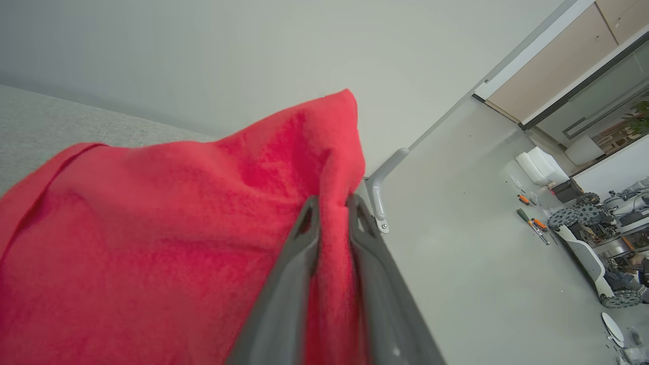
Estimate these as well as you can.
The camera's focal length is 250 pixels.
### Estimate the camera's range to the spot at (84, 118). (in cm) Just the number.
21.2

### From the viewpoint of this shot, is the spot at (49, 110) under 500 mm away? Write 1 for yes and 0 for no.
1

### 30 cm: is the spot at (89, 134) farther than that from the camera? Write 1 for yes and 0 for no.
0

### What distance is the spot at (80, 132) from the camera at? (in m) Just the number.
0.204

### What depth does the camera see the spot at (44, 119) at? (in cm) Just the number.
19.3

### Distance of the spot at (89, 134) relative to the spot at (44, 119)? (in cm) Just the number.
3.3

